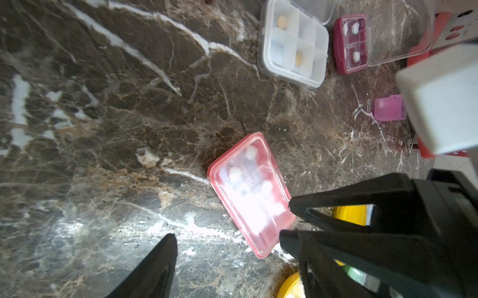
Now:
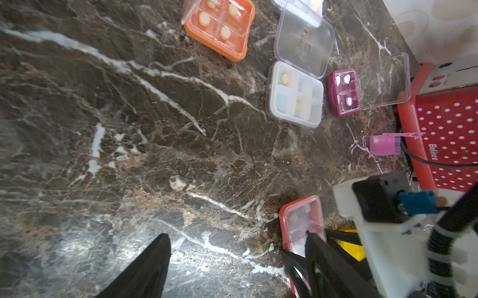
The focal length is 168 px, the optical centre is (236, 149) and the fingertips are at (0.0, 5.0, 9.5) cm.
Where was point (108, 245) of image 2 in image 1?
[61, 237]
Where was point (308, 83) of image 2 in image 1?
[311, 27]
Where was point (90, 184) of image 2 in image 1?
[20, 161]
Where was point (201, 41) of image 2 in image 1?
out of view
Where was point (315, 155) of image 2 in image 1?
[316, 121]
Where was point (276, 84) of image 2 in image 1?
[271, 27]
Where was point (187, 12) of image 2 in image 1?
out of view
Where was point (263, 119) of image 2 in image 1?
[255, 75]
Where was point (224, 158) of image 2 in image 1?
[208, 125]
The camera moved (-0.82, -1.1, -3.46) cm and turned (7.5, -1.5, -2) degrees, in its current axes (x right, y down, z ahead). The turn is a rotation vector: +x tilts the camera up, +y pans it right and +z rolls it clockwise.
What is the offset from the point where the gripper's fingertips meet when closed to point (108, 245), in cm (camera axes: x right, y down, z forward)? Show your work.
Match in image 1: (61, 237)
Lens distortion: small
Without the rotation = (61, 237) rotated by (-7.5, 1.5, 2) degrees = (53, 258)
Parallax in x = 53 - 108 = -55 px
Pixels from centre = 53 - 236 = -183 px
Depth = (focal length · move right - pixels from centre · move ahead) / parallax = (168 · (-0.82) - (-183) · (-3.46)) / (-55) = (-137.76 - 633.18) / (-55) = -770.94 / (-55) = 14.0 cm
Right of the camera ≈ -10.7 cm
Down from the camera ≈ 7.6 cm
From the fingertips = (right, down, depth) - fingertips = (-10.7, 7.6, 14.0) - (0.0, 5.0, 9.5) = (-10.7, 2.6, 4.5) cm
Between the fingers? no
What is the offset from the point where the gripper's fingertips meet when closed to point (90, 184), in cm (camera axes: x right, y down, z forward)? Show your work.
Match in image 1: (20, 161)
Lens distortion: small
Without the rotation = (20, 161) rotated by (-7.5, 1.5, 2) degrees = (28, 175)
Parallax in x = 28 - 90 = -62 px
Pixels from centre = 28 - 236 = -208 px
Depth = (focal length · move right - pixels from centre · move ahead) / parallax = (168 · (-0.82) - (-208) · (-3.46)) / (-62) = (-137.76 - 719.68) / (-62) = -857.44 / (-62) = 13.8 cm
Right of the camera ≈ -12.0 cm
Down from the camera ≈ 2.7 cm
From the fingertips = (right, down, depth) - fingertips = (-12.0, 2.7, 13.8) - (0.0, 5.0, 9.5) = (-12.0, -2.3, 4.3) cm
Between the fingers? no
